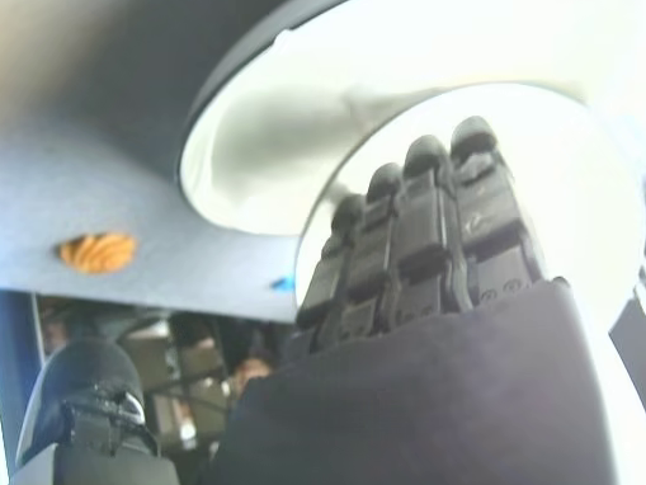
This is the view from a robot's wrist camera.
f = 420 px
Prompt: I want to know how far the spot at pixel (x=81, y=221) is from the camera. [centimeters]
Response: Around 23.2 cm

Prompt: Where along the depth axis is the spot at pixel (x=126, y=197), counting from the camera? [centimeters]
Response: Around 22.3 cm

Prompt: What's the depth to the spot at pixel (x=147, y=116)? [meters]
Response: Around 0.169 m

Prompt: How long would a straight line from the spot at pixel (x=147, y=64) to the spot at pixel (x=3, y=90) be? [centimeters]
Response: Around 4.5 cm

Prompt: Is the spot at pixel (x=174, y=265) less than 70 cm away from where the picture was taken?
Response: Yes

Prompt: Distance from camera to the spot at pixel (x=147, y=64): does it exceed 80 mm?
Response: Yes

